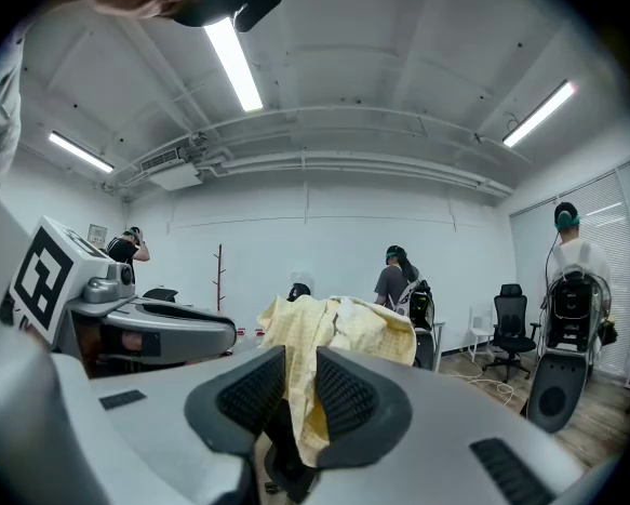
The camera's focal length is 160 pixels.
What's the depth of point 361,140 in this frame? Answer in feet.
=> 7.6
How far off is point 209,269 from whoever took this picture? Answer in feet.
=> 7.1
How long would a straight line from point 316,184 to point 209,269 be? Answer in feet.
=> 6.8
So how far away from us is point 253,266 in this picture? Answer in feet.
=> 7.1
